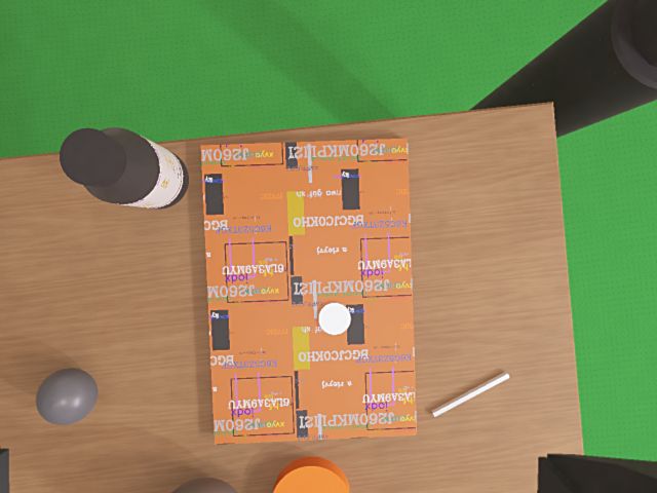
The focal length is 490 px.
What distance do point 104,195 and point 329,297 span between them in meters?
0.17

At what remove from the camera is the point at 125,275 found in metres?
0.37

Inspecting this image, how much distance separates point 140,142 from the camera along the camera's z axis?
28.5 centimetres

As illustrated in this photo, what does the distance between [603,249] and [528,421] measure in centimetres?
99.8

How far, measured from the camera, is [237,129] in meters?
1.19

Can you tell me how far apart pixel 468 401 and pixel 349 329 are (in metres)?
0.11

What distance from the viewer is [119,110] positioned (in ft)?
3.87

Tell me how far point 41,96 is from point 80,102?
0.308 feet

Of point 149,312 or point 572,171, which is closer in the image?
point 149,312

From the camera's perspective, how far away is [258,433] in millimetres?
367

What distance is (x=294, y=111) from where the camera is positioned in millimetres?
1189

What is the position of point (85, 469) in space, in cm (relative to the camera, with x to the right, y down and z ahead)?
(-18.7, 17.2, 37.5)

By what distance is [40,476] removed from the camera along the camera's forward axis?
1.228 ft

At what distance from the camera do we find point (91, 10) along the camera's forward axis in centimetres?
117.1

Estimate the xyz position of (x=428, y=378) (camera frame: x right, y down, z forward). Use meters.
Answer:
(0.078, 0.102, 0.378)

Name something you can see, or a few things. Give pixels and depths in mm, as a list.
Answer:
- ball [67,396]: 335 mm
- book [297,264]: 364 mm
- bottle [124,167]: 267 mm
- coin [334,318]: 363 mm

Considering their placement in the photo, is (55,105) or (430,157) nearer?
(430,157)

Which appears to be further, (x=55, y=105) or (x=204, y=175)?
(x=55, y=105)
